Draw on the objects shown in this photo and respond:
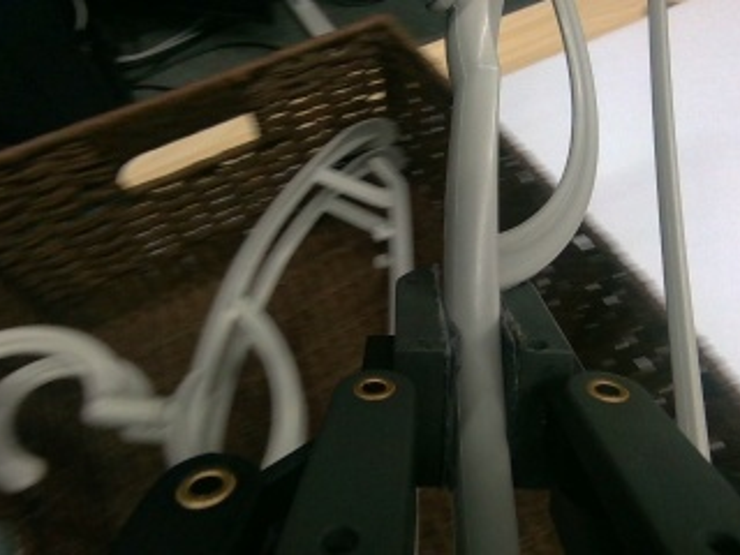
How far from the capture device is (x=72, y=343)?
0.731 feet

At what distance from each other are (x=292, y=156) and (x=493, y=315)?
274 mm

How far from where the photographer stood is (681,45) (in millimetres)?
434

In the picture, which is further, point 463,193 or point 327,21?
point 327,21

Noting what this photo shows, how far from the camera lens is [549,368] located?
0.252 feet

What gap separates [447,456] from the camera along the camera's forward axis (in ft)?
0.269

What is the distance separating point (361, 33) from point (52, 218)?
0.202 m

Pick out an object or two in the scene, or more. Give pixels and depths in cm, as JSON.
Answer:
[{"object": "basket", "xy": [77, 218], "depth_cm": 29.8}]

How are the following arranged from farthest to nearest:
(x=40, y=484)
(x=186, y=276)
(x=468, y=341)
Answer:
(x=186, y=276) → (x=40, y=484) → (x=468, y=341)

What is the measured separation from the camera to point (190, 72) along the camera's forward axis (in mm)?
1486

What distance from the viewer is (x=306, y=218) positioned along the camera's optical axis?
32.8 centimetres

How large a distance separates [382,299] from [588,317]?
13.5 centimetres

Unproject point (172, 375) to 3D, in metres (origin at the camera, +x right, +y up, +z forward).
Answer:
(-0.119, -0.060, 0.315)

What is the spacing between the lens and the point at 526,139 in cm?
38.8

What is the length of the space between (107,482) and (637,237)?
0.365m

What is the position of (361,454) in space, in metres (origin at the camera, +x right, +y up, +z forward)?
(-0.001, -0.021, 0.061)

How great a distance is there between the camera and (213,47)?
4.974ft

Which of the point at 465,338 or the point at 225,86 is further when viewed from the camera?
the point at 225,86
